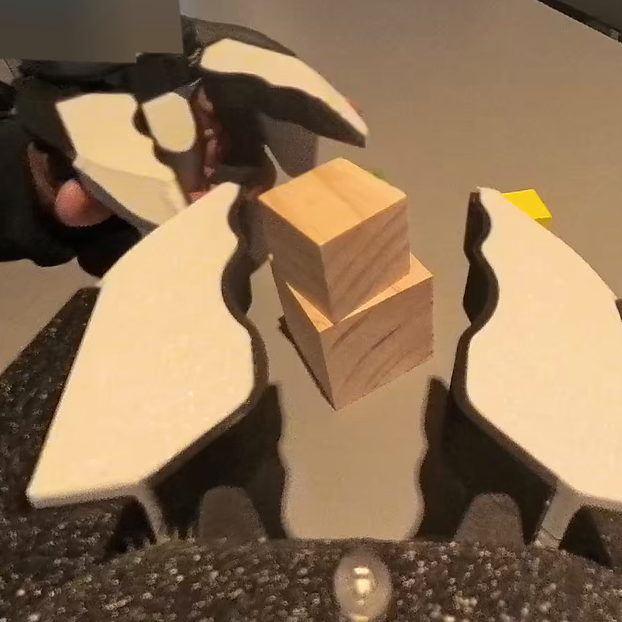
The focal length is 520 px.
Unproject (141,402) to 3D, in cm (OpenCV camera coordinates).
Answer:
(-2.2, 1.1, 7.5)

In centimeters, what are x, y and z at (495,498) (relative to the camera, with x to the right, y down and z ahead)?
(2.1, 2.0, 6.2)

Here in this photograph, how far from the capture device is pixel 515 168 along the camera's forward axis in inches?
12.60

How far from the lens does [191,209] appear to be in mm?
110

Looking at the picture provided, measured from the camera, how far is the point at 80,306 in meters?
0.09

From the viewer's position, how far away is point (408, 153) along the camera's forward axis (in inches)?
13.87

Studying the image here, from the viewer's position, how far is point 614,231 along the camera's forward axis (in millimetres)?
267

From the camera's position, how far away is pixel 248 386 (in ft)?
0.25

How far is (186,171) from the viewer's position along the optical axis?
24.1 centimetres

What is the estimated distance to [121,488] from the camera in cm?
6.7

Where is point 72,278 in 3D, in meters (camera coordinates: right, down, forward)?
(-0.136, -0.024, 0.316)

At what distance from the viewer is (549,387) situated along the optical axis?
7.2 cm
